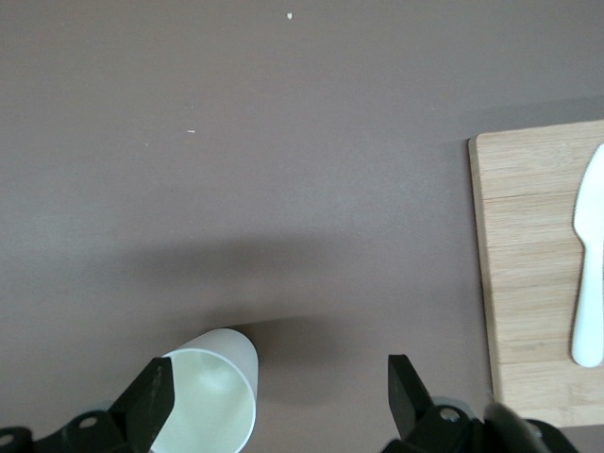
fingertips to the white cup, full move in tool frame pls
=> Left: 6.2 centimetres, down: 7.2 centimetres and forward: 13.2 centimetres
Tell me the gap between the fingertips and the cutting board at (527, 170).
=> ~24.6 centimetres
